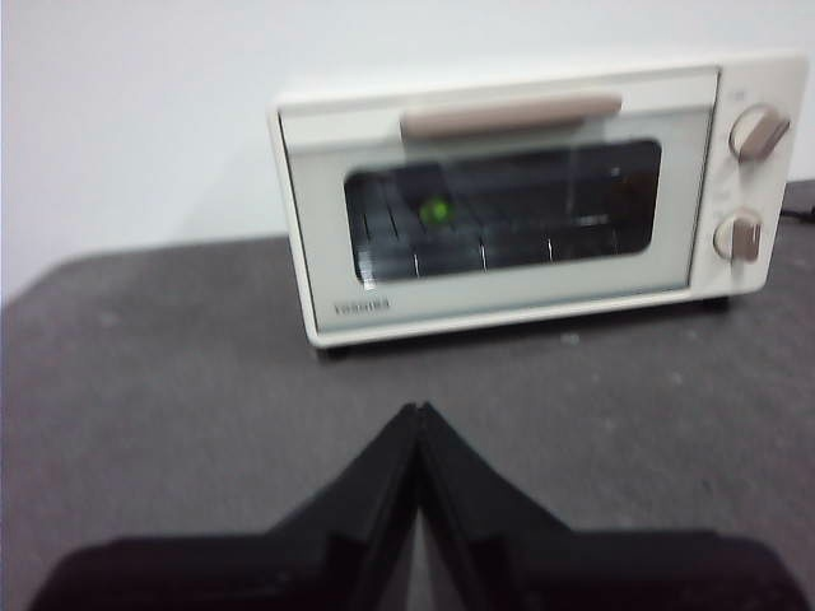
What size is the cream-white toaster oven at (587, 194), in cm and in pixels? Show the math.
Actual span ≈ 35.3 cm
Opposite edges: (290, 223), (785, 175)
Span in the image = √((785 - 290)² + (223 - 175)²) = 497 px
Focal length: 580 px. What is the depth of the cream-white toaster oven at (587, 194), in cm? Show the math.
Depth = focal length · actual span / span in the image = 580 · 35.3 / 497 = 41.2 cm
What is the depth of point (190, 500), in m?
0.336
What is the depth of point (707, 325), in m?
0.470
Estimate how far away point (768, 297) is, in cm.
50.4
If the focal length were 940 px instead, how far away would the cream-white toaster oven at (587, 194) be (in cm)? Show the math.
Depth = focal length · actual span / span in the image = 940 · 35.3 / 497 = 66.8 cm
